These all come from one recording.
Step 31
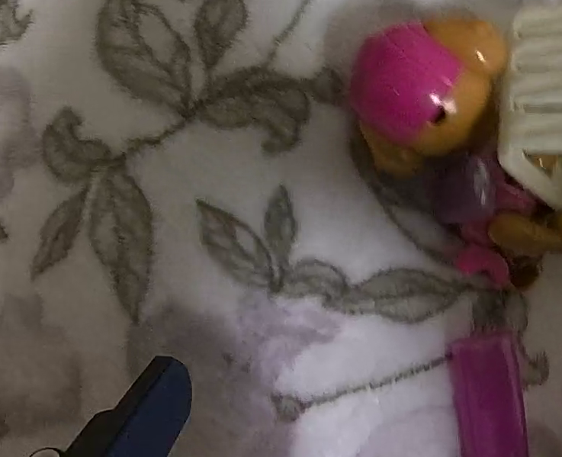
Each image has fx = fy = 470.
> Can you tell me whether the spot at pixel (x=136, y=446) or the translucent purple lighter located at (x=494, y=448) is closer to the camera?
The spot at pixel (x=136, y=446).
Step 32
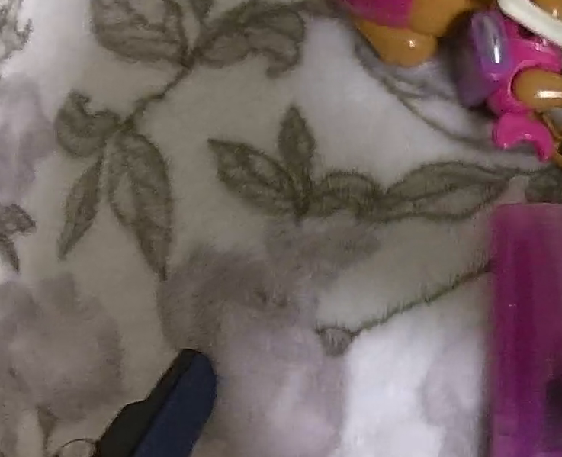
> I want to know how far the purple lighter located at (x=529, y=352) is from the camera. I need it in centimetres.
9.5cm.
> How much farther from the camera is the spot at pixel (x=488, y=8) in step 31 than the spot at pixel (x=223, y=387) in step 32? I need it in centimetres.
2.2cm.
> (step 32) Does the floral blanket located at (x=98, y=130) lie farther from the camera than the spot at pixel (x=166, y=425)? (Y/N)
Y.
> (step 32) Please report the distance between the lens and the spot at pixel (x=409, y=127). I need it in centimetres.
11.5cm.
